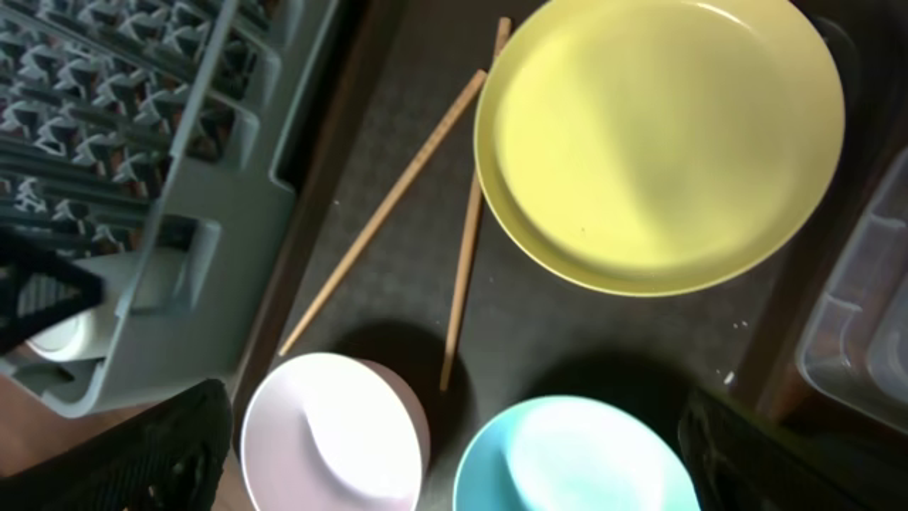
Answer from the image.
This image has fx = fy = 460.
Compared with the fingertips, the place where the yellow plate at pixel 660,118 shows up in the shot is higher.
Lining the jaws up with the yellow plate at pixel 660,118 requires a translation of 12.0 centimeters to the right and 3.2 centimeters up.
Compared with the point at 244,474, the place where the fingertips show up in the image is higher.
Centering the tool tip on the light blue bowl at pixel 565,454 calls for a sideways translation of 6.6 centimeters to the right.
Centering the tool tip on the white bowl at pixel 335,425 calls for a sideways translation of 7.8 centimeters to the left.
